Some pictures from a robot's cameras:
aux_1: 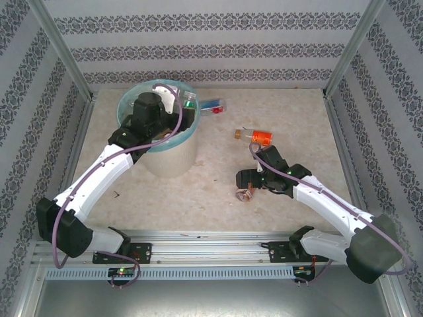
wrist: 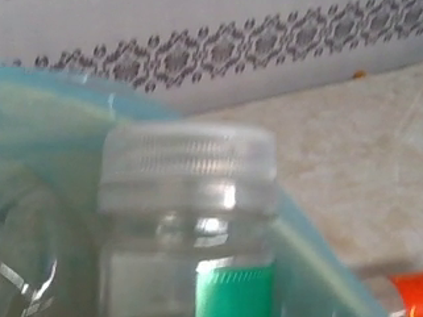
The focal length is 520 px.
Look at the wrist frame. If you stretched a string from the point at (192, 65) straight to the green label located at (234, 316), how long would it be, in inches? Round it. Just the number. 20
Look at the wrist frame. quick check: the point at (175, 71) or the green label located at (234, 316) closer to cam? green label located at (234, 316)
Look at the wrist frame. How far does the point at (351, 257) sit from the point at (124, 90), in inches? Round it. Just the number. 12
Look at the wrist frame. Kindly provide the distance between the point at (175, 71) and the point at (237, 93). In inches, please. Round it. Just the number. 4
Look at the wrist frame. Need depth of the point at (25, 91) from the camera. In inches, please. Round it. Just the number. 6
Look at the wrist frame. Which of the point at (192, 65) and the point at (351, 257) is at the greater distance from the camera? point at (192, 65)
